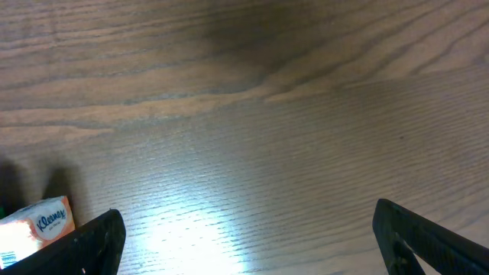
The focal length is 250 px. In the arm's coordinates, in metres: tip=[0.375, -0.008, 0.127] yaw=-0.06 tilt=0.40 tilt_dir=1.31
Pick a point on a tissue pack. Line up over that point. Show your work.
Tissue pack: at (34, 224)
Where the gripper would land: (230, 169)
Offset right in the image ≈ -0.141 m
Offset up in the image ≈ -0.033 m
Image right, in the arm's axes = (cos(yaw), sin(yaw)) = (cos(-0.06), sin(-0.06)) = (0.998, -0.060)
Image up, in the arm's axes = (-sin(yaw), cos(yaw)) = (0.060, 0.998)
Move = offset right × image right + offset up × image up = -0.141 × (0.998, -0.060) + (-0.033) × (0.060, 0.998) = (-0.143, -0.024) m
Goal = tip + move = (0.375, -0.008) + (-0.143, -0.024) = (0.232, -0.032) m
Length of the move = √((-0.143)² + (-0.024)²) = 0.145 m
Lined up to begin with (within 0.02 m)? 0.145 ≥ 0.02, so no
